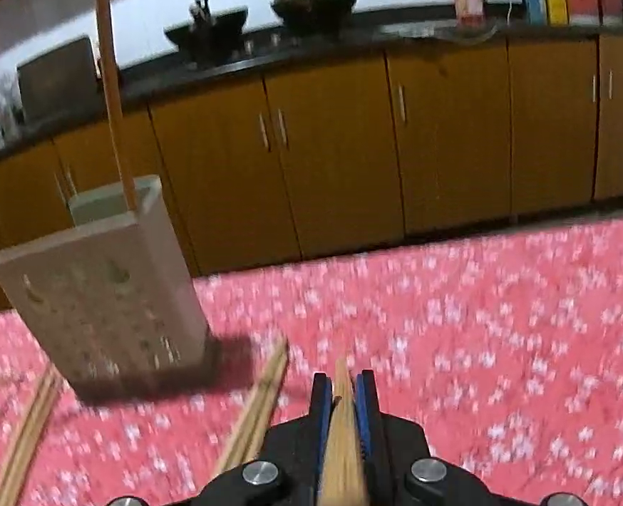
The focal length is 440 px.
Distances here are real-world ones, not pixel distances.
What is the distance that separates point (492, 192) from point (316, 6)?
0.902 meters

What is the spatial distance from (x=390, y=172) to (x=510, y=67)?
1.784ft

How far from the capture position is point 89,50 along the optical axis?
161.9cm

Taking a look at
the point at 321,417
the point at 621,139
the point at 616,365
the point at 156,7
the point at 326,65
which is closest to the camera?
the point at 321,417

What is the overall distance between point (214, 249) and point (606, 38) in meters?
1.621

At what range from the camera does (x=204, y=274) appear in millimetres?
1594

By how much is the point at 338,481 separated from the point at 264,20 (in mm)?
1888

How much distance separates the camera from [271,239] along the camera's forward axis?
5.035ft

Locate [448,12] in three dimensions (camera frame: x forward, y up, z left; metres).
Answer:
(1.629, 1.046, -0.565)

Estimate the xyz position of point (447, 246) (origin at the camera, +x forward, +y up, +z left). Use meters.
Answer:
(0.412, 0.007, -0.131)

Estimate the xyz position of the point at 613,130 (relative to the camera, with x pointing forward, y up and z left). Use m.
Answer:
(1.338, 0.487, -1.131)

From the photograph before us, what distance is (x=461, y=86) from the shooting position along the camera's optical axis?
128.2 centimetres

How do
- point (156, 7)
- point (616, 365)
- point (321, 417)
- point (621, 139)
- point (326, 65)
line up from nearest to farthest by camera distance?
1. point (321, 417)
2. point (616, 365)
3. point (326, 65)
4. point (621, 139)
5. point (156, 7)

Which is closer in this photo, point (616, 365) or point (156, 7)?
point (616, 365)

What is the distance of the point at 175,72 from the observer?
1.483m

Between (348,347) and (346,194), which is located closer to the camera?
(348,347)

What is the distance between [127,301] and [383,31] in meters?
1.407

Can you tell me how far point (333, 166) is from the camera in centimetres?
140.9

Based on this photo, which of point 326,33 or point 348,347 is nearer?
point 348,347

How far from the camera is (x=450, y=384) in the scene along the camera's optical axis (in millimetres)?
268

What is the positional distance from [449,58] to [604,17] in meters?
0.832

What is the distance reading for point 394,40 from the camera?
1.211m

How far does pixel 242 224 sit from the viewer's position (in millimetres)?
1499
